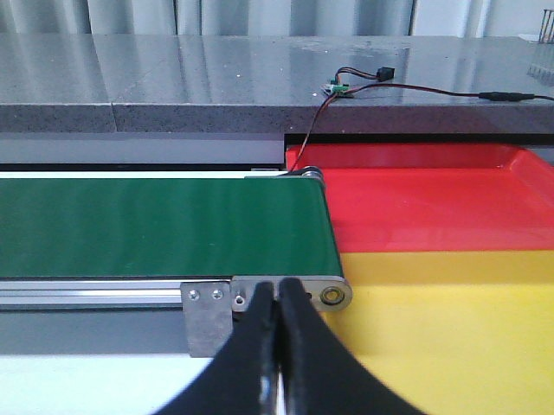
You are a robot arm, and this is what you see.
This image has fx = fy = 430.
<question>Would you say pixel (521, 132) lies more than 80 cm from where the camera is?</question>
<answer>No.</answer>
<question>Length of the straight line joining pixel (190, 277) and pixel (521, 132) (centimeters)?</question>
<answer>About 48.4 cm.</answer>
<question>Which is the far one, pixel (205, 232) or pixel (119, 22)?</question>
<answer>Pixel (119, 22).</answer>
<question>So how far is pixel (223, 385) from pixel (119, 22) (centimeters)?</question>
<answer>About 124.1 cm.</answer>
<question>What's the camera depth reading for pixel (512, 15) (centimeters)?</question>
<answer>About 108.2 cm.</answer>
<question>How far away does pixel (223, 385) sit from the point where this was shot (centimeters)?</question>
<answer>About 6.8 cm.</answer>
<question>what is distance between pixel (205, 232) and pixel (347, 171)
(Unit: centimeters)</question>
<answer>About 30.5 cm.</answer>
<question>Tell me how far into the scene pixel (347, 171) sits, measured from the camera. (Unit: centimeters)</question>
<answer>About 58.8 cm.</answer>
